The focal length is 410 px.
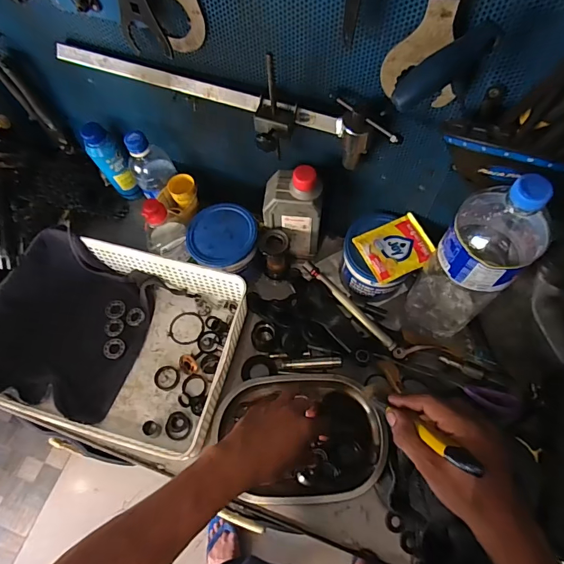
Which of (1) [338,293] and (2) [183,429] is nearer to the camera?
(2) [183,429]

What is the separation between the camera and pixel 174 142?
62.1 cm

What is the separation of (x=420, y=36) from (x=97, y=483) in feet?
5.12

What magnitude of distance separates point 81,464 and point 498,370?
1.34 meters

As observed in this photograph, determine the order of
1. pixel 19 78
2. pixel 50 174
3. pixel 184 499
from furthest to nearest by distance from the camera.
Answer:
pixel 50 174 > pixel 19 78 > pixel 184 499

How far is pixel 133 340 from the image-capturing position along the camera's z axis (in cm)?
61.3

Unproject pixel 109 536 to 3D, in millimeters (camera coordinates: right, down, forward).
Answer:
(-148, 218, 353)

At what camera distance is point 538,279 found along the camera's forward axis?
44.5 centimetres

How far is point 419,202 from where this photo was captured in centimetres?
56.1

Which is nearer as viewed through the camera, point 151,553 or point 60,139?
point 151,553

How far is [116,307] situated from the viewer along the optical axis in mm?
631

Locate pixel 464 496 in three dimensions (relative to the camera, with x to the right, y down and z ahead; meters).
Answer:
(0.164, 0.193, 0.370)

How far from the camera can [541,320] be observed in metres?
0.45

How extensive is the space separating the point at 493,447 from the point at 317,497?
24.6 cm

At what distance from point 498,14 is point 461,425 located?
0.36m

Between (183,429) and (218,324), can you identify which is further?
(218,324)

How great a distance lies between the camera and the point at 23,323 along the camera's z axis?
577mm

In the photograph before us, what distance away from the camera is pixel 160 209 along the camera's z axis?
0.55 meters

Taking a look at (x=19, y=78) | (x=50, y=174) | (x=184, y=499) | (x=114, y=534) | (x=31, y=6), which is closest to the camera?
(x=114, y=534)

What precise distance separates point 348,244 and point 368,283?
63mm

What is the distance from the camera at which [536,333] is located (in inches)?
18.07

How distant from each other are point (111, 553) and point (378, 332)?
410mm

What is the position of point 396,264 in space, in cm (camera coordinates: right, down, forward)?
(15.4, -2.3, 55.5)
